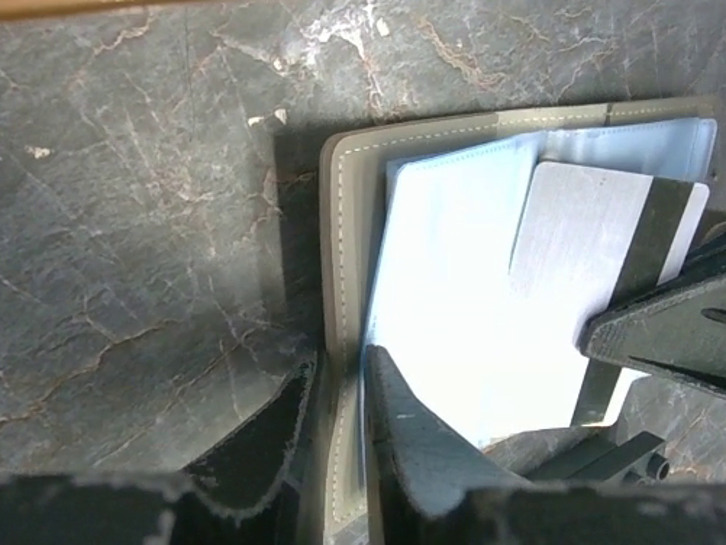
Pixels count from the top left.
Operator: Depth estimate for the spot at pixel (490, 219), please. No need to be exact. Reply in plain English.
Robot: Maybe 17 cm.
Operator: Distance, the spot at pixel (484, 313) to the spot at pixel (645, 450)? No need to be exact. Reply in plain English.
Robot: approx 10 cm
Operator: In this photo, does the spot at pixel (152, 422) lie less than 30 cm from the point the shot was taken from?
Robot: yes
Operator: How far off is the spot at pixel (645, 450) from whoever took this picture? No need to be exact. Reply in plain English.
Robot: It's 23 cm away.
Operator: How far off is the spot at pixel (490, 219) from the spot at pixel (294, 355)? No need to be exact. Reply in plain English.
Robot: About 6 cm.
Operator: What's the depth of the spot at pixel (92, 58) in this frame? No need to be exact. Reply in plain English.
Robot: I'd say 11 cm.
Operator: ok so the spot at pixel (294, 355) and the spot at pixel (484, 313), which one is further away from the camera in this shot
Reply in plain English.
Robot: The spot at pixel (484, 313) is the farther one.
